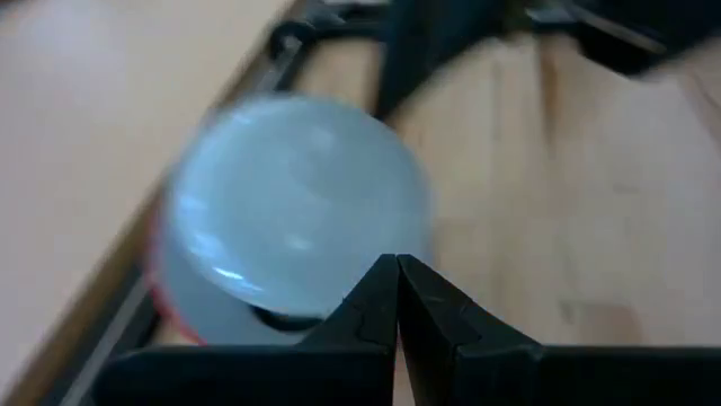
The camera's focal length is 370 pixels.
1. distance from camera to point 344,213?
Approx. 11.5 cm.
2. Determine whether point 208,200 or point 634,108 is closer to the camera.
Point 208,200.
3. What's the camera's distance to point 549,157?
Approx. 32.9 cm.
